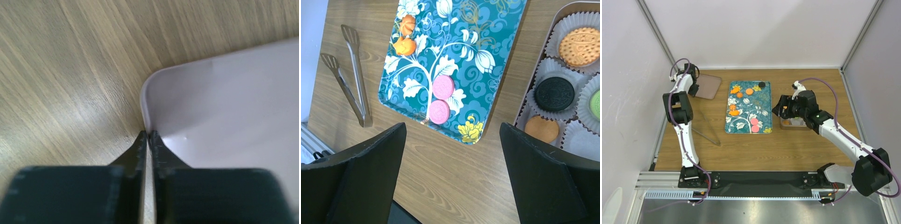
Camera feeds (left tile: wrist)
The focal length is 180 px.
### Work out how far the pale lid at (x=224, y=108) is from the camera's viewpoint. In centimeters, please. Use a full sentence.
Seen from the camera, the pale lid at (x=224, y=108) lies at a depth of 15.1 centimeters.

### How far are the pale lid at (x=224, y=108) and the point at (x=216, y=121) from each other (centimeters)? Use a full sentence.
The straight-line distance between the pale lid at (x=224, y=108) and the point at (x=216, y=121) is 1.3 centimeters.

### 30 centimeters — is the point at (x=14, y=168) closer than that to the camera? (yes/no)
yes

